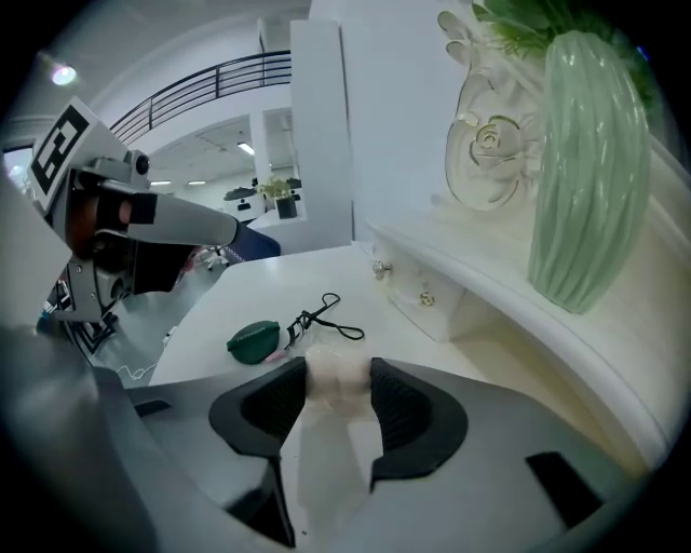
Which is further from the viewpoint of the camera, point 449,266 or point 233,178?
point 233,178

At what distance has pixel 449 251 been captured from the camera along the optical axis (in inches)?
3.97

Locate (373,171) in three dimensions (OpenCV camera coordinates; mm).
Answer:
(108, -387, 517)

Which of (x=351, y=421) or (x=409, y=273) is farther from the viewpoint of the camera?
(x=409, y=273)

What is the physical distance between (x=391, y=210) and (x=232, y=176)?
4.46 m

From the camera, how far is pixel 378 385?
0.279ft

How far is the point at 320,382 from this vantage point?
9.0 centimetres

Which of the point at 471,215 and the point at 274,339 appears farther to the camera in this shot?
the point at 471,215

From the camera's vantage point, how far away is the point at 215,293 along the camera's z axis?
0.24 metres

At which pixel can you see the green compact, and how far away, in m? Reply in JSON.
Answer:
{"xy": [254, 339], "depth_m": 0.142}

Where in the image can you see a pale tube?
[329,439]

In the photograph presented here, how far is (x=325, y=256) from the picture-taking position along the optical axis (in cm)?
33.9

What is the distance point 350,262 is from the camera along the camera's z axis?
0.989 feet

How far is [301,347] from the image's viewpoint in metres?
0.15

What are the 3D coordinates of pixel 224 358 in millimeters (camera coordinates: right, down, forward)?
(-119, 79, 133)

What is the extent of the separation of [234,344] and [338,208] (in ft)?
2.62

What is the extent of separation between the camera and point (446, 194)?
0.667ft

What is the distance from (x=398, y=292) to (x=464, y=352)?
9.0cm

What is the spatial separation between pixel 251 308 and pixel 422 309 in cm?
20.7
